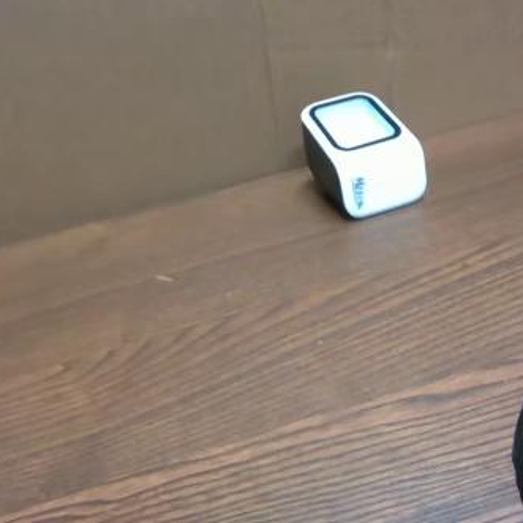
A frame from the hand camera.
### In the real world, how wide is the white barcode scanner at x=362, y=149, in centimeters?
10.6

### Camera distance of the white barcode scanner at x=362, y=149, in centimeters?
49.1

